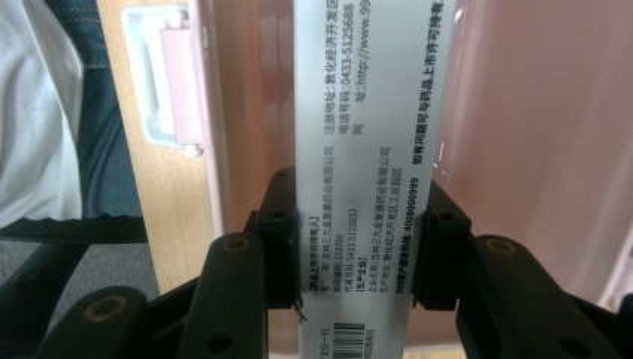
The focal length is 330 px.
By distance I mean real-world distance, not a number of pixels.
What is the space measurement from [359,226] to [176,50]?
6.9 cm

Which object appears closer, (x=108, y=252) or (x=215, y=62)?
(x=215, y=62)

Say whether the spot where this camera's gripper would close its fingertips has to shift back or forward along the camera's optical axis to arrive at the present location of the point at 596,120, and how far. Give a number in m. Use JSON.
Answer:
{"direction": "forward", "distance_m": 0.027}

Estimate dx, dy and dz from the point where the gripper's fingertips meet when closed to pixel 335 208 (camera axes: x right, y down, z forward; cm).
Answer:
(-0.4, 0.0, -3.6)

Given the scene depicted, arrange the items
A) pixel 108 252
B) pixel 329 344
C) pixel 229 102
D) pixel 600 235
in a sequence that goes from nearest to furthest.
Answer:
pixel 329 344 < pixel 229 102 < pixel 600 235 < pixel 108 252

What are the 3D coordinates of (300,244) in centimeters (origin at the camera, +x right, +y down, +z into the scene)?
(-0.4, 1.6, 8.0)

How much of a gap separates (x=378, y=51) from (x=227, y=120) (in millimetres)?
63

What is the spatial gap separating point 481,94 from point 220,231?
0.20 metres

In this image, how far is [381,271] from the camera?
82 mm

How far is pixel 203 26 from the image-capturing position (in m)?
0.09

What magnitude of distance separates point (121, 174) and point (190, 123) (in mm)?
228

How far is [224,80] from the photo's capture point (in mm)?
105

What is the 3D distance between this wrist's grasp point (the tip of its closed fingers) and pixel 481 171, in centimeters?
15.2

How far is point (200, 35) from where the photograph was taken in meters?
0.09

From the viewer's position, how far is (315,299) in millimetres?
85

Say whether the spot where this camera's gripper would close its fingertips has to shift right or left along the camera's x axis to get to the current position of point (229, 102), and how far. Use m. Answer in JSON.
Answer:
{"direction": "left", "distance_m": 0.039}

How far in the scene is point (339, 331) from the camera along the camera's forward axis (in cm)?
8.8

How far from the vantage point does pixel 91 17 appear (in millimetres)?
217

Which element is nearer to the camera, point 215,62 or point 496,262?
point 496,262

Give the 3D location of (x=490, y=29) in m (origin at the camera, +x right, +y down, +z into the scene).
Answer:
(0.112, -0.096, 0.207)

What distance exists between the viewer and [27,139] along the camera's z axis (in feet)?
0.77

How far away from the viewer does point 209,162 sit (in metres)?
0.10

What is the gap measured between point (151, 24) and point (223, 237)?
0.08 meters

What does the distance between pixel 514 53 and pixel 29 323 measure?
52.6 cm

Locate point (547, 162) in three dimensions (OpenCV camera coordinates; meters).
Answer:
(0.118, -0.009, 0.165)

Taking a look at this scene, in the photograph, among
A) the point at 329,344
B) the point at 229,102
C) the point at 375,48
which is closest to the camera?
the point at 375,48

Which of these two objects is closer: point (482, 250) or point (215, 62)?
point (482, 250)
